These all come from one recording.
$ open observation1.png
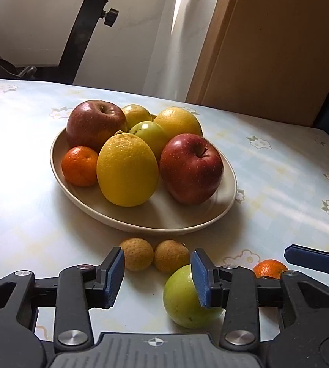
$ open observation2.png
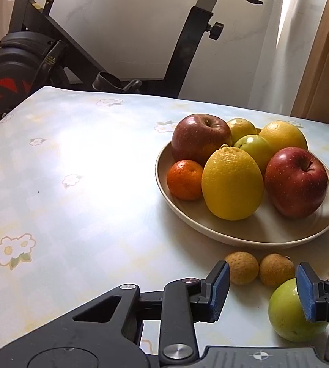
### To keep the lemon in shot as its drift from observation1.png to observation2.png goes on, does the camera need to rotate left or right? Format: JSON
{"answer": "right"}

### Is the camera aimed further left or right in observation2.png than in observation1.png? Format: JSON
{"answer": "left"}

